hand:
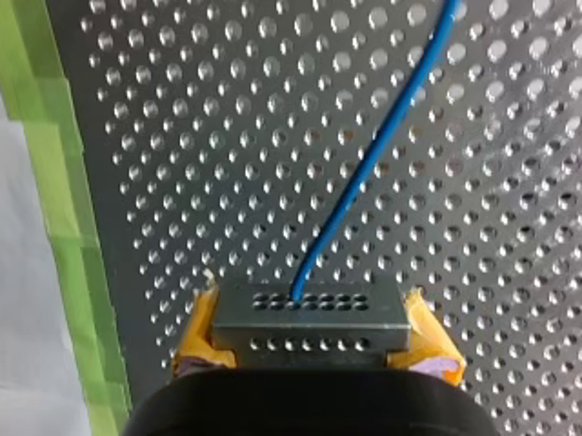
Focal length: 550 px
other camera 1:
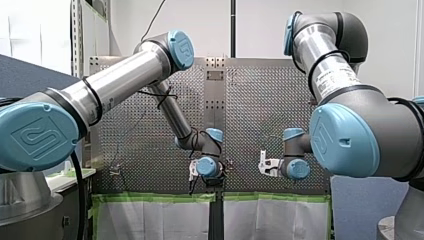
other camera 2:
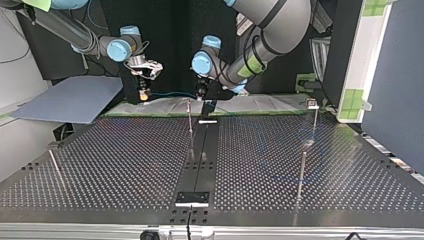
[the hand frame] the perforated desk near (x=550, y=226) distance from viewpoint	309 mm
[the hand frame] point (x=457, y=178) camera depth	311 mm
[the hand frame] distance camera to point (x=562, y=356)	339 mm
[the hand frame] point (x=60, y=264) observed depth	408 mm
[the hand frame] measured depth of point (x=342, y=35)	297 mm
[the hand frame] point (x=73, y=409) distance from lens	471 mm
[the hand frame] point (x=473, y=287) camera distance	335 mm
